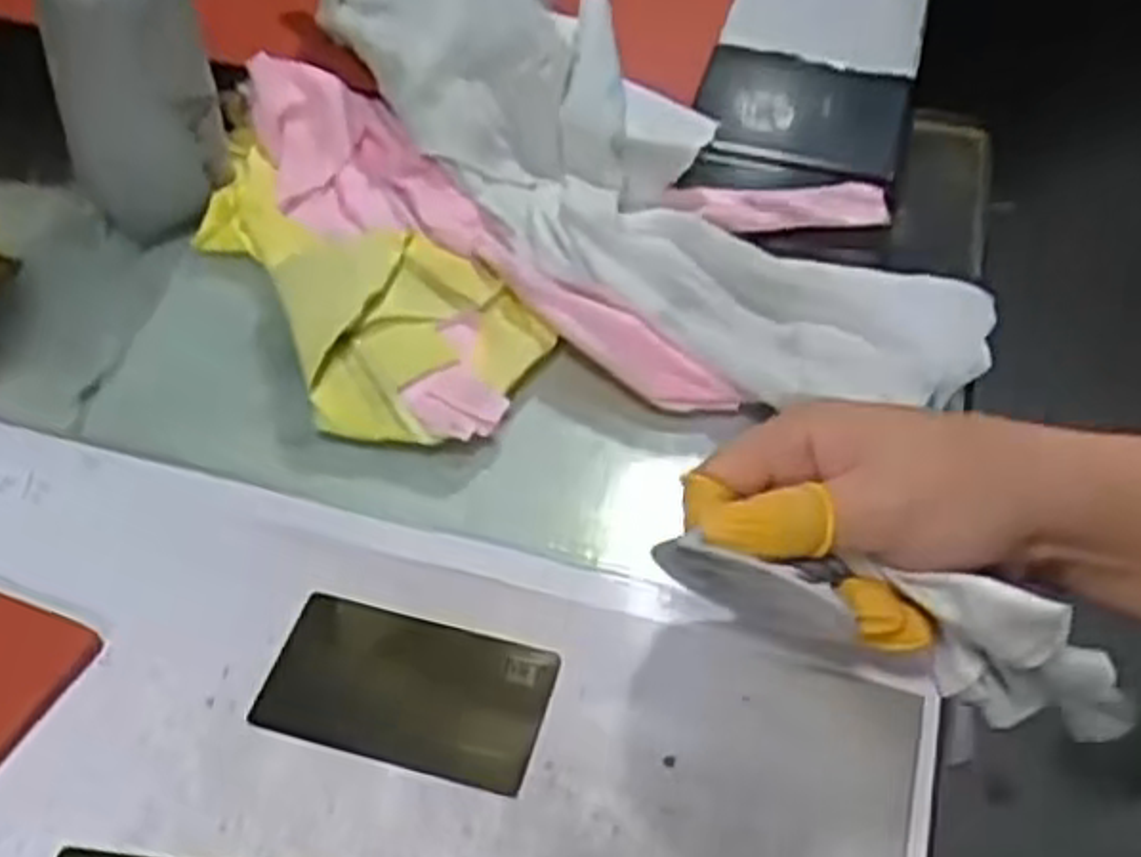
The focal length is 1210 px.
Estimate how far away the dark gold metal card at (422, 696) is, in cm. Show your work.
Edge pixels: (277, 657), (540, 731)
Actual span ≈ 8.4 cm
Span in pixels = √((540 − 277)² + (731 − 657)²) = 273 px
Distance = focal length × actual span ÷ span in pixels = 1210 × 8.4 ÷ 273 = 37.2 cm
